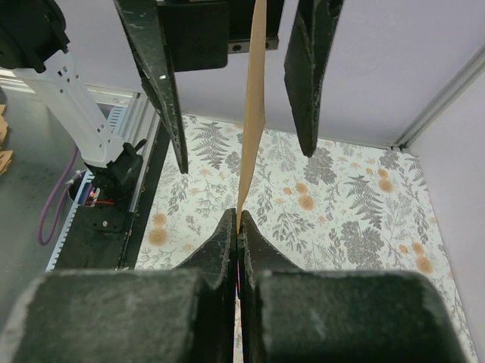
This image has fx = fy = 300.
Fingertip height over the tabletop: 47.3 centimeters.
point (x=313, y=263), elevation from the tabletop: 0.0 centimeters.
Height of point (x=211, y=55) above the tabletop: 48.3 centimeters.
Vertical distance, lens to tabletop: 60.8 centimeters.
